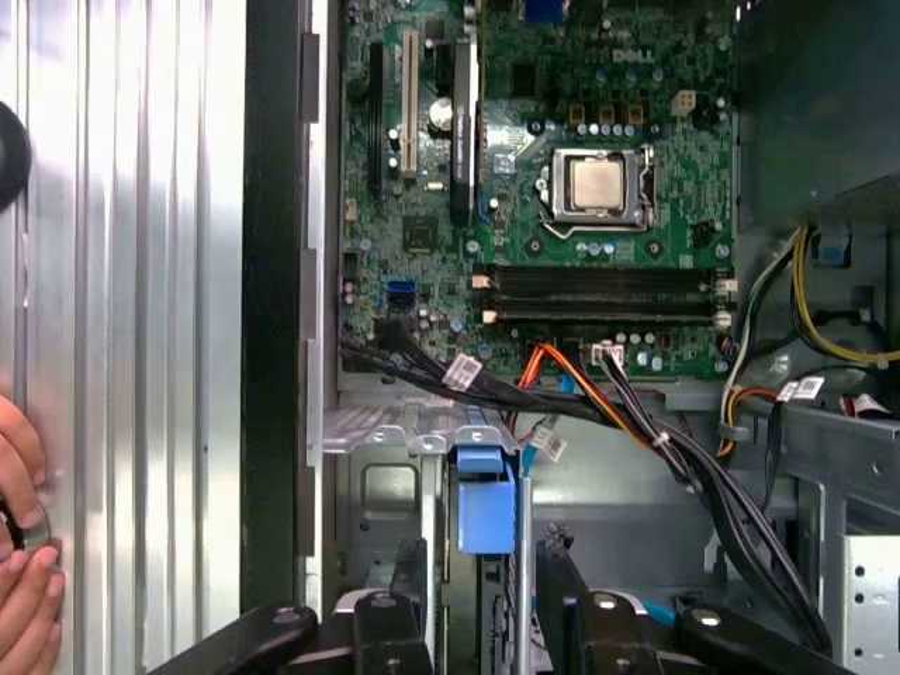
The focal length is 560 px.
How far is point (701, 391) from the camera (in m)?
0.355
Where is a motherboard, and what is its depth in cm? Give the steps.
Location: (539, 146)
Edges: (343, 189), (731, 189)
Size in pixels = 731 - 343 = 388 px
True size ~ 24.4 cm
Depth = focal length * true size / size in pixels = 560 * 24.4 / 388 = 35.2 cm
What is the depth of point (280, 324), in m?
0.188
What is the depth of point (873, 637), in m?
0.203
